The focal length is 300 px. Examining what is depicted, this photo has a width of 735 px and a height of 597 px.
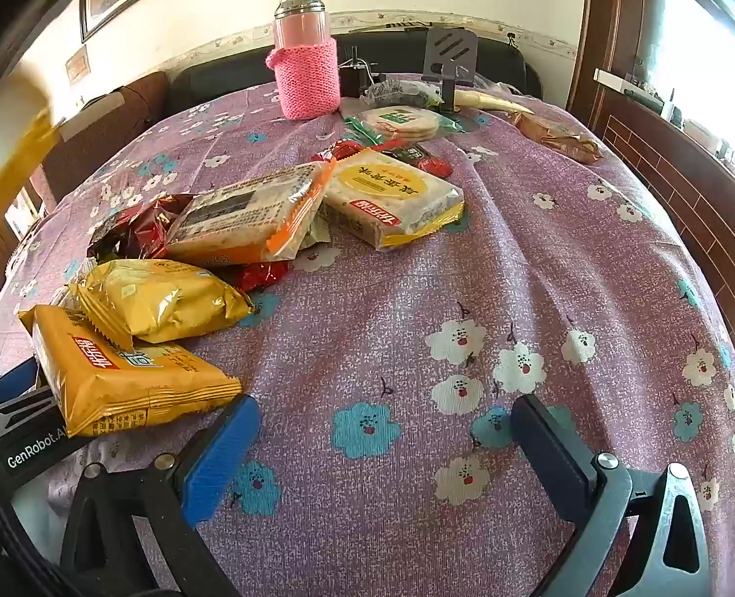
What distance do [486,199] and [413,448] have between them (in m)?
0.157

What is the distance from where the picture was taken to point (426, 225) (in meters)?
0.161

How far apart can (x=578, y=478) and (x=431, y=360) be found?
7.8 cm

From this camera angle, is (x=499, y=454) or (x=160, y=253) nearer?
(x=499, y=454)

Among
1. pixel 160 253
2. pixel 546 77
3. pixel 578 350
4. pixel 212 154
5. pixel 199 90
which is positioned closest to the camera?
pixel 578 350

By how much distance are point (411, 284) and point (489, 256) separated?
0.159ft

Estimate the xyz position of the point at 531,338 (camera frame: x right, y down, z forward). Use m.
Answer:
(0.076, 0.018, 0.124)

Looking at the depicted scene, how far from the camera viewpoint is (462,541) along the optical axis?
0.251 feet

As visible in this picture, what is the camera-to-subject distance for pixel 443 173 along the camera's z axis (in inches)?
8.13

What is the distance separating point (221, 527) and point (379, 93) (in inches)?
16.35

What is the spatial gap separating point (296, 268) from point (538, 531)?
169 mm

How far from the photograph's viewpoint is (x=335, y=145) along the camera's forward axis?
227mm

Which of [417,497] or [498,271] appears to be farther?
[498,271]

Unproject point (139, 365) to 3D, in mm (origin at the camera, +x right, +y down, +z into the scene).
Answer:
(-85, 24, 87)

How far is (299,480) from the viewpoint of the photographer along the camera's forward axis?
0.095m

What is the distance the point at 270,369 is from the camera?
0.410 feet

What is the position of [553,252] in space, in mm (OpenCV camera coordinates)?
(112, -29, 157)

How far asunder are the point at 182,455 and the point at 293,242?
0.316 feet

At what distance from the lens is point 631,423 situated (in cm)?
8.6

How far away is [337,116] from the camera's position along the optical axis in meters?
0.323

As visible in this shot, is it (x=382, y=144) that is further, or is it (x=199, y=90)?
(x=199, y=90)

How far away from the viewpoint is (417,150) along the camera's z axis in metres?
0.217

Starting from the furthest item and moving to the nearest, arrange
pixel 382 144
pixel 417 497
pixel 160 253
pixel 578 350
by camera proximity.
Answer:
pixel 382 144, pixel 160 253, pixel 578 350, pixel 417 497
